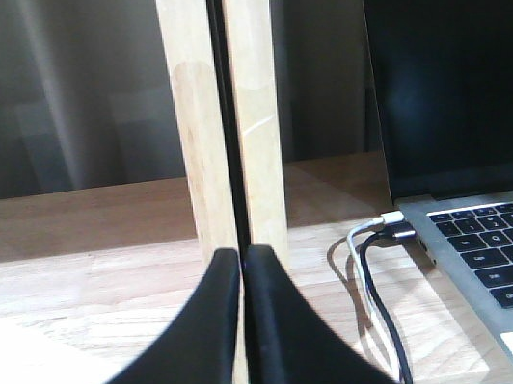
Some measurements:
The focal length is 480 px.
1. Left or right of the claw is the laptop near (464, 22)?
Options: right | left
right
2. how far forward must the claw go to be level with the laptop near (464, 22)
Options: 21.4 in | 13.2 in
13.2 in
